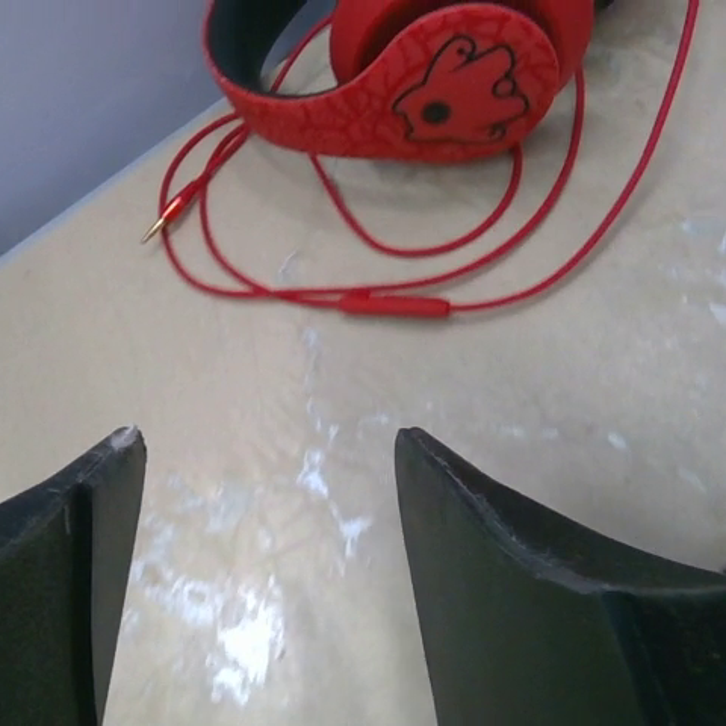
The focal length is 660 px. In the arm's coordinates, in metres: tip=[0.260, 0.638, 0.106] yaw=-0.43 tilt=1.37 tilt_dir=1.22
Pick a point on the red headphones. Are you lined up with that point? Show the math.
Red headphones: pixel (452, 68)
Spot straight below the gripper: (366, 525)
Gap right in the picture: about 0.054 m
Gap up in the picture: about 0.123 m
Picture right, in the arm's axes = (cos(yaw), sin(yaw)) = (cos(-0.43), sin(-0.43)) = (0.909, -0.417)
Picture up, in the arm's axes = (-sin(yaw), cos(yaw)) = (0.417, 0.909)
Move = gap right * picture right + gap up * picture up = 0.054 * (0.909, -0.417) + 0.123 * (0.417, 0.909) = (0.100, 0.089) m
Target = tip + move = (0.260, 0.638) + (0.100, 0.089) = (0.360, 0.727) m
Distance to move = sqrt(0.100^2 + 0.089^2) = 0.134 m
Lined up (within 0.02 m)? 0.134 >= 0.02, so no
